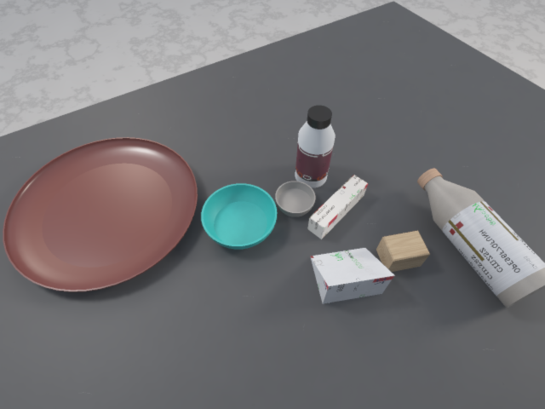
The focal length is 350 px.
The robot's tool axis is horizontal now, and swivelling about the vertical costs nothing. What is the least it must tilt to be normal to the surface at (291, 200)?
90 degrees
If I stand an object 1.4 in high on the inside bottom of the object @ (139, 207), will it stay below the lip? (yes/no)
No
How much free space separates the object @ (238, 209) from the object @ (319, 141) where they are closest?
2.4 in
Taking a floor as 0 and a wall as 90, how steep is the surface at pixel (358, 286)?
90 degrees
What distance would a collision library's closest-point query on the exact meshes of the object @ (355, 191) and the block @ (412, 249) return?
2.4 in
